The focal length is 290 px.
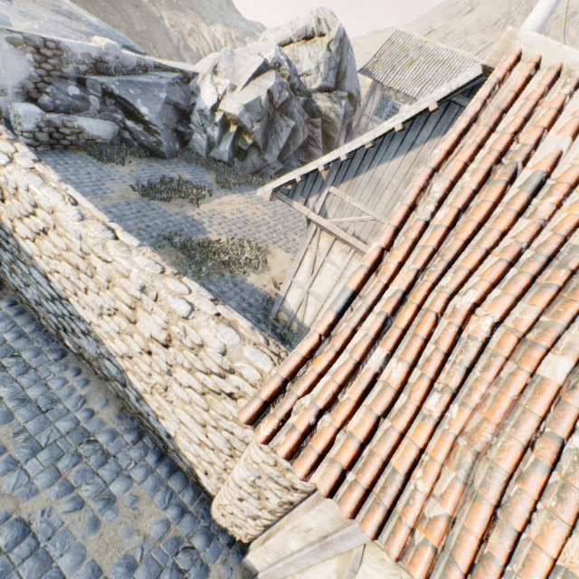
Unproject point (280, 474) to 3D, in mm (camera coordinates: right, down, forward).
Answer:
(-80, 1719, 2689)

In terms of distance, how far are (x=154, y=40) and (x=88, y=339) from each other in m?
50.5

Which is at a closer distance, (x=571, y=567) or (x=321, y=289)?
(x=571, y=567)

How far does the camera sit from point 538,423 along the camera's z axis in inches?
77.8

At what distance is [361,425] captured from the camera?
2102mm

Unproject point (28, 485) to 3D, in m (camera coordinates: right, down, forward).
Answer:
(-3.31, 2.49, 3.68)

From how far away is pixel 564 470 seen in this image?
1.95 m

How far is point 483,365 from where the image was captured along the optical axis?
214 centimetres

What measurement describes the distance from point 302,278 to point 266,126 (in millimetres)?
10773

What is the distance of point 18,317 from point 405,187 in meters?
7.02

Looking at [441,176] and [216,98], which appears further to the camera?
[216,98]

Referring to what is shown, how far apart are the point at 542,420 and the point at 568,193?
1.81 m

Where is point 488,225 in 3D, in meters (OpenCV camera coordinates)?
(1.65, -0.53, 2.41)

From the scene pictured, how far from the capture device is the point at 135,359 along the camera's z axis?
3.81 meters

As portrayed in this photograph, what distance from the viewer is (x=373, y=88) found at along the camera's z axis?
60.3 ft

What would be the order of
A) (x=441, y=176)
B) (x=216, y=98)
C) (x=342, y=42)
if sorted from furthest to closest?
(x=342, y=42) → (x=216, y=98) → (x=441, y=176)

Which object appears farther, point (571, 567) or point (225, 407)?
point (225, 407)

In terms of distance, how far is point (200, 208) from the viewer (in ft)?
34.1

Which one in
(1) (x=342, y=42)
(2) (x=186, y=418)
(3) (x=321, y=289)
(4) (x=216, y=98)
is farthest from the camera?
(1) (x=342, y=42)

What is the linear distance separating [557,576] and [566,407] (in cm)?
103

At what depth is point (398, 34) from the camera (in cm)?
1870

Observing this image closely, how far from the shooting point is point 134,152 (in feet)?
38.0

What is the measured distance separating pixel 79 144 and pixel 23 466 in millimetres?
10833
